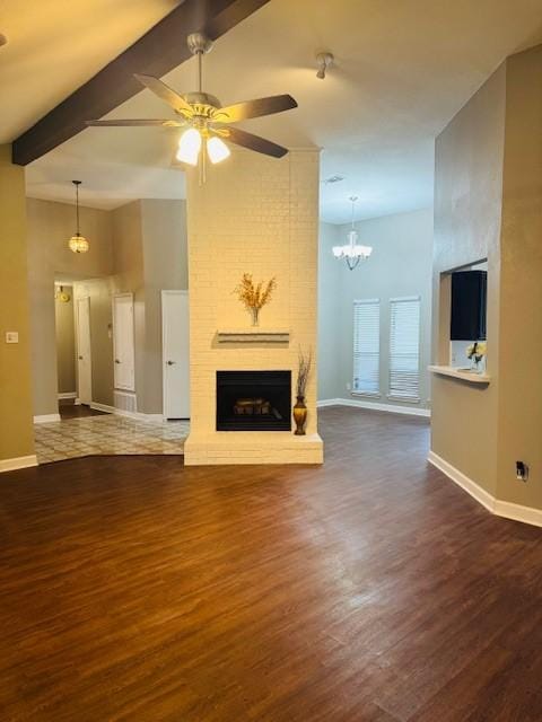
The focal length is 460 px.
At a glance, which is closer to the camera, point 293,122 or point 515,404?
point 515,404

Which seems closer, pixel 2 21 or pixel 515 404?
pixel 2 21

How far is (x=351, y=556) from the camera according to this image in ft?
9.80

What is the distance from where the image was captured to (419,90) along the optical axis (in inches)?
158

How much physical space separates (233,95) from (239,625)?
407 centimetres

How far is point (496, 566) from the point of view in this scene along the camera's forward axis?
2867 millimetres

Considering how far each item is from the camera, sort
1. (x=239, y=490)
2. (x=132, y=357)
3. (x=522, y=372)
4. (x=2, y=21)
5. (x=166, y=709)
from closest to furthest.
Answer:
(x=166, y=709) < (x=2, y=21) < (x=522, y=372) < (x=239, y=490) < (x=132, y=357)

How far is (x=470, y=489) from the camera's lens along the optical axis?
4.14m

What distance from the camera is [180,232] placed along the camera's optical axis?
7555 mm

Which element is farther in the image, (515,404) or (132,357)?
(132,357)

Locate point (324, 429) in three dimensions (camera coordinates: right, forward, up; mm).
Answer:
(804, 6930, -1025)

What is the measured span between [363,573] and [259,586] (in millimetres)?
636

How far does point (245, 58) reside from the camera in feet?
11.4

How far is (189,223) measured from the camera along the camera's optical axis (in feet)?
17.5

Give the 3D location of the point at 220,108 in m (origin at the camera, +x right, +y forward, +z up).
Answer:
(-0.32, 2.90, 1.58)

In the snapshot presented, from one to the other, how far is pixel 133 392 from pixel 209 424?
2.85m

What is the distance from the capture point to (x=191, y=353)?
17.7 ft

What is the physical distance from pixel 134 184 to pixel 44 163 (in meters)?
1.25

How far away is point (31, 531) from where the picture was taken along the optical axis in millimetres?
3398

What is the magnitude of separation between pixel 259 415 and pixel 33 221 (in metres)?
4.96

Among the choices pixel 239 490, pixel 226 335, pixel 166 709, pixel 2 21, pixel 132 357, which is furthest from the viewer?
pixel 132 357

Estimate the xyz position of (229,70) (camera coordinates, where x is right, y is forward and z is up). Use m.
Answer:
(-0.32, 3.64, 2.29)

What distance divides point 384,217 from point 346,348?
254 cm
